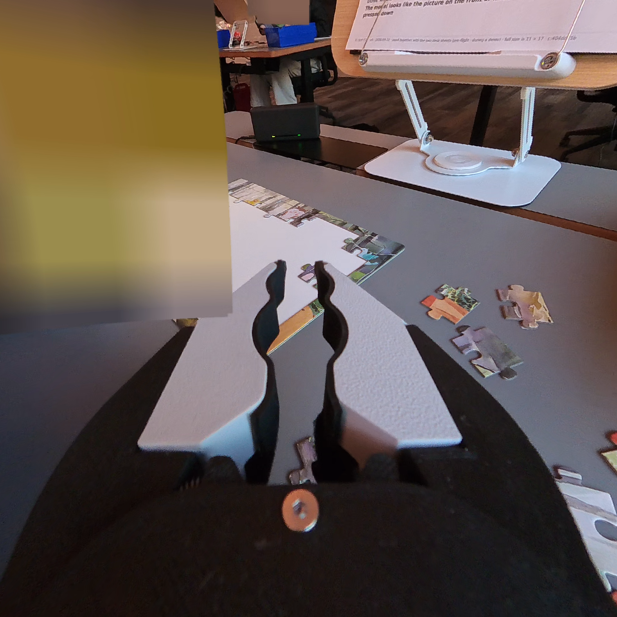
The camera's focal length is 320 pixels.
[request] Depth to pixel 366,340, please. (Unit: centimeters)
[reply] 9.1 centimeters
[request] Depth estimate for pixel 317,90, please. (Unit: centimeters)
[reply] 411.2 centimeters
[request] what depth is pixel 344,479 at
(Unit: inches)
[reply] 6.9 inches
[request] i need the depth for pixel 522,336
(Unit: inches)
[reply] 9.0 inches
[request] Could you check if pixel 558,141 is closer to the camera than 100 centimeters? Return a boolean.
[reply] false
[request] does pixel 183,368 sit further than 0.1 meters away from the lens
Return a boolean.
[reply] false
